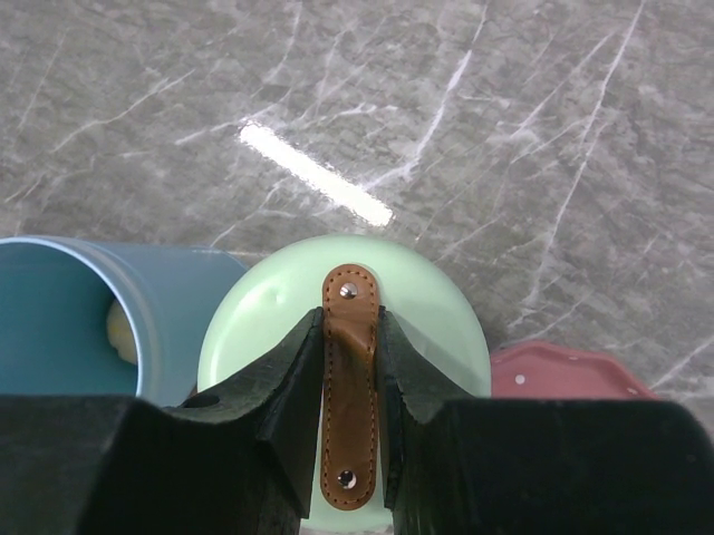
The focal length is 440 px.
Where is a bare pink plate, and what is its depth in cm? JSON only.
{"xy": [541, 370], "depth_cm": 30.1}
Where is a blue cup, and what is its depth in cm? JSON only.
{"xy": [60, 283], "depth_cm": 24.1}
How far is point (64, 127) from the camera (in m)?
0.34
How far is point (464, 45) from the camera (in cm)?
31.3
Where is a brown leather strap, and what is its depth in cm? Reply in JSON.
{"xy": [350, 429], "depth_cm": 14.7}
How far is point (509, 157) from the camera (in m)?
0.31
